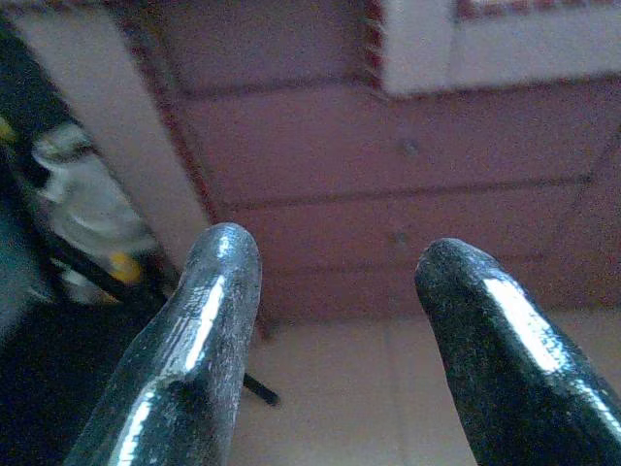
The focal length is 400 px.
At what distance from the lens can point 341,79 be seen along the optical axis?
1.334ft

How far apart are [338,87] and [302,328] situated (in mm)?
584

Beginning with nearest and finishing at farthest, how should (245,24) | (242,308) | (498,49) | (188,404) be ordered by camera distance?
1. (188,404)
2. (242,308)
3. (498,49)
4. (245,24)

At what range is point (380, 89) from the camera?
0.357 m

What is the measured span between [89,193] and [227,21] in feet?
2.169

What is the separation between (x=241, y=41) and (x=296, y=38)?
56 mm

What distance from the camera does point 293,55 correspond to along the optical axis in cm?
39.3

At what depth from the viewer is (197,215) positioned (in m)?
0.538

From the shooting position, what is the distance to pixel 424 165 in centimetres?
49.3

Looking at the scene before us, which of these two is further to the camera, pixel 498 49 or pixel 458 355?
pixel 498 49

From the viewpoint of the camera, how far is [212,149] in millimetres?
490

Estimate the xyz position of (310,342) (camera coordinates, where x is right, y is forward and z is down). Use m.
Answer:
(-0.011, 0.848, 0.236)

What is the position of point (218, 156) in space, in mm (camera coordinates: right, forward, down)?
(-122, 499, -97)

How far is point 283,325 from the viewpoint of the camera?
2.870ft

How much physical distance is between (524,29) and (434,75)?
74 mm

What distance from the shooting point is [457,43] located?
32.0 cm

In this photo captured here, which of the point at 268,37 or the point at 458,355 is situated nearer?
the point at 458,355
